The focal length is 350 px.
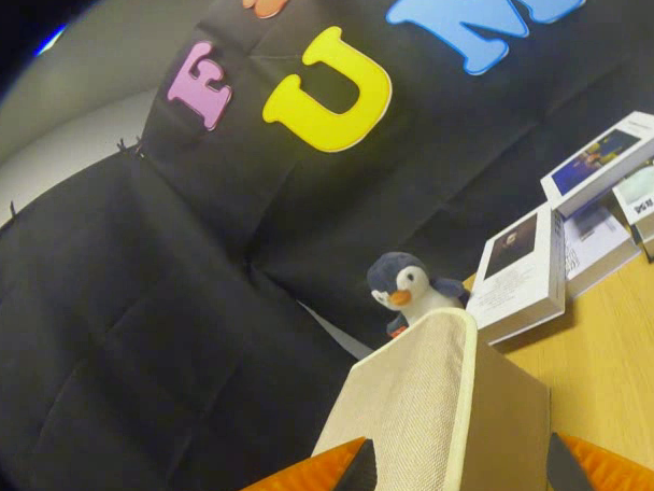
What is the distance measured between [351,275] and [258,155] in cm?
50.2

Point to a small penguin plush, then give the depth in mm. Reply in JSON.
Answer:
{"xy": [407, 290], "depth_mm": 554}

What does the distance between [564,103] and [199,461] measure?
1.327 m

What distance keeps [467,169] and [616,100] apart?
0.390 meters

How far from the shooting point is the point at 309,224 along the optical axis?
104.8 centimetres

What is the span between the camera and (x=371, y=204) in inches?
36.22

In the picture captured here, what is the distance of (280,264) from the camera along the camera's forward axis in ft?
3.885

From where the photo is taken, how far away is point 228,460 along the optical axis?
2.630 ft

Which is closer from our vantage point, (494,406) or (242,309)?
(494,406)

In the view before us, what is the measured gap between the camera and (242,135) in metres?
1.003

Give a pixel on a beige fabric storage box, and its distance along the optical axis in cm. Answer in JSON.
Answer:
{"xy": [514, 462], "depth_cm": 19.9}

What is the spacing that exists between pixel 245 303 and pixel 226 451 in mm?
527

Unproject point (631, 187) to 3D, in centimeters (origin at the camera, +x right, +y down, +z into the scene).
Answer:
(35.5, -10.3, 31.0)

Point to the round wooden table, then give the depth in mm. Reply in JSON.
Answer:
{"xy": [622, 354], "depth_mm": 236}

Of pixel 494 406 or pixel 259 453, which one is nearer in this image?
pixel 494 406

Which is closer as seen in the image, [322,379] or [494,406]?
[494,406]

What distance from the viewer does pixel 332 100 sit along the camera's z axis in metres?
0.822

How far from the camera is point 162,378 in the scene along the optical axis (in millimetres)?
872

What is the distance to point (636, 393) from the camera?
0.624 ft

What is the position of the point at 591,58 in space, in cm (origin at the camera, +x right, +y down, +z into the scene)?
(45.3, -47.5, 47.1)
